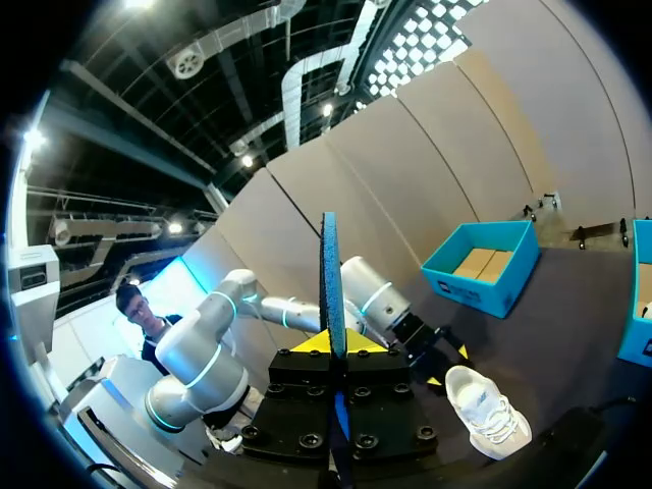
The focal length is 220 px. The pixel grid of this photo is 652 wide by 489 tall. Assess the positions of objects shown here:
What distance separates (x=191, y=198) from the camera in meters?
5.318

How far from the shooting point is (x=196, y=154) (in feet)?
15.066

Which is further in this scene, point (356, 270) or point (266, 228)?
point (266, 228)

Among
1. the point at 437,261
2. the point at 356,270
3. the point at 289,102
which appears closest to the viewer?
the point at 356,270

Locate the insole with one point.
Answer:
(329,275)

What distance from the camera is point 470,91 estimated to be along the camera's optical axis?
54.25 inches

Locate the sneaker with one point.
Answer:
(489, 413)

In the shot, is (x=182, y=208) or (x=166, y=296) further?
(x=182, y=208)

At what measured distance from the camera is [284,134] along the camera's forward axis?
5.799 metres

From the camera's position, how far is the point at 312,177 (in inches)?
67.53

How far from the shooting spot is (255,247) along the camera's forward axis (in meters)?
1.813

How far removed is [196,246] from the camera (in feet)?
5.799

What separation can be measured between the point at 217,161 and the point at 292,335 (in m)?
6.081

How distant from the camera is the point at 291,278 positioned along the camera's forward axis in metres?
1.871

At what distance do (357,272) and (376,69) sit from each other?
19.634 feet

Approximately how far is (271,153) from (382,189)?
5.811 metres

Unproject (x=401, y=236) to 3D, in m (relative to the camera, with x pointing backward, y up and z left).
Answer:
(-2.045, 0.134, -0.602)

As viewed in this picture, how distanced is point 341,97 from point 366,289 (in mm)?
6741

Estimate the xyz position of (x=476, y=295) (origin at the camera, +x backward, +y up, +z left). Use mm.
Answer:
(-546, -137, -411)
